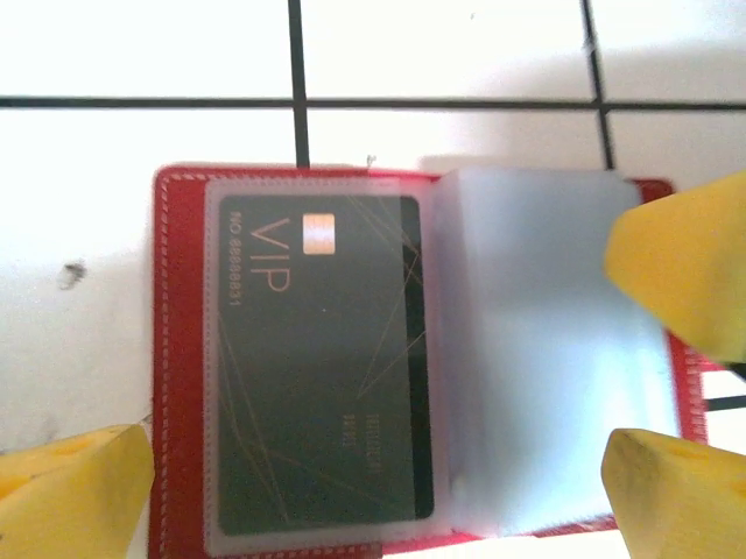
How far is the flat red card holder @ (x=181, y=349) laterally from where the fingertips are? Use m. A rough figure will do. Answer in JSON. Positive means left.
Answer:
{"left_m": 0.05}
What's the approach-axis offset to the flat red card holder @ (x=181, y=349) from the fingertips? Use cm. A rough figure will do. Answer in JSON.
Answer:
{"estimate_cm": 3}
